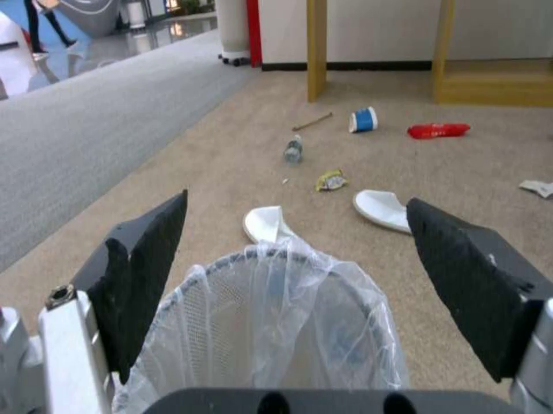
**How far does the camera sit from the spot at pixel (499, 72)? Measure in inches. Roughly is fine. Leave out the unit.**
54

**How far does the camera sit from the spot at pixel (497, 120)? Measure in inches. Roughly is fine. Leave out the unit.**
47

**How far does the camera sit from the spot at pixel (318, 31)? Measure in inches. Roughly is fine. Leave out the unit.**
62

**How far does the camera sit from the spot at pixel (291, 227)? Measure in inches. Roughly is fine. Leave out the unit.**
32

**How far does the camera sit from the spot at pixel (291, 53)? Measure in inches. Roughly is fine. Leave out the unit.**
83

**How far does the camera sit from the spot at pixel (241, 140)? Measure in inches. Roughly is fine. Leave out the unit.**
51

